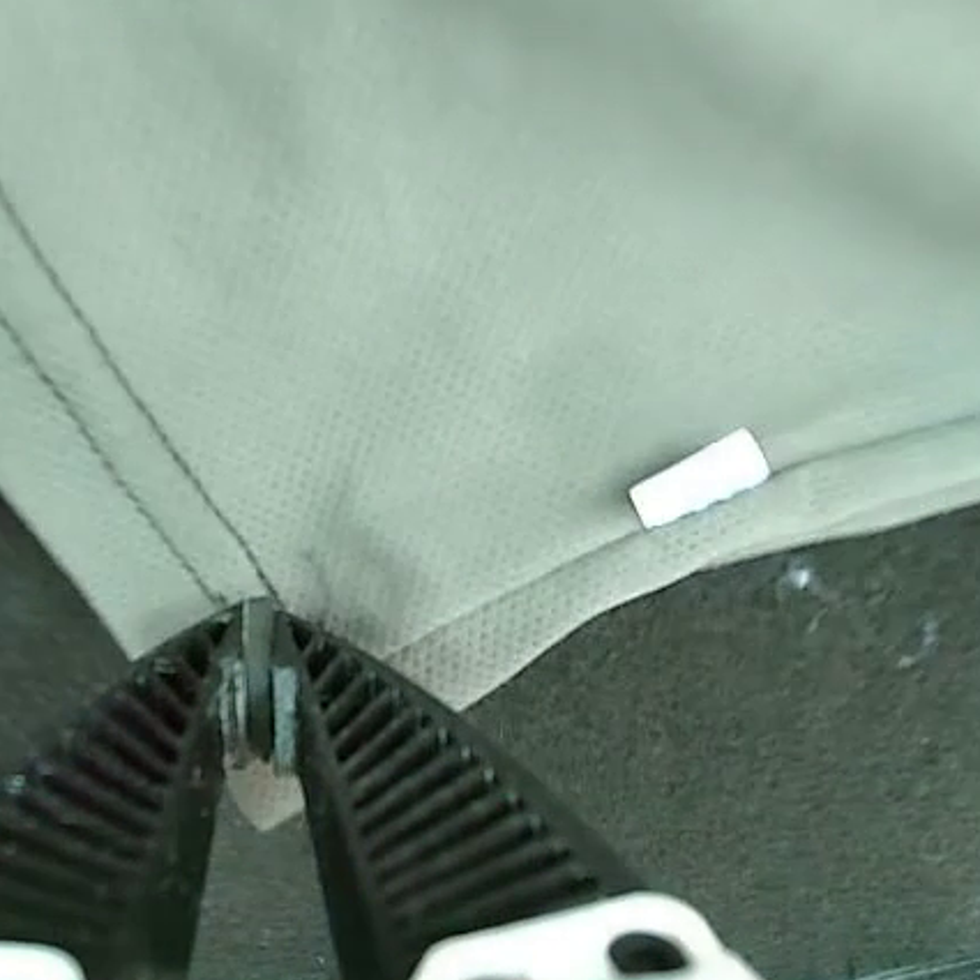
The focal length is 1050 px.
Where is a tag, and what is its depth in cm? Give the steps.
Position in the image: (702, 476)
Endpoints: (636, 513), (762, 450)
Span in the image = √((762 - 636)² + (513 - 450)²) = 141 px
True span ≈ 1.9 cm
Distance from the camera = focal length · true span / span in the image = 1050 · 1.9 / 141 = 14.1 cm
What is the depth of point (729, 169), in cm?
13.0
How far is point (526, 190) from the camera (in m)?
0.129
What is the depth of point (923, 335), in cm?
14.0
